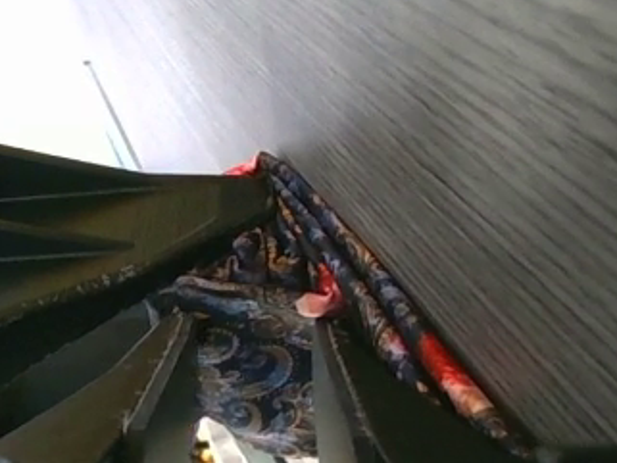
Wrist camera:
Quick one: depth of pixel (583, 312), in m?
~0.078 m
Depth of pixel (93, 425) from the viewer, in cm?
~8.6 cm
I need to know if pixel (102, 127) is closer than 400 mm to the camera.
no
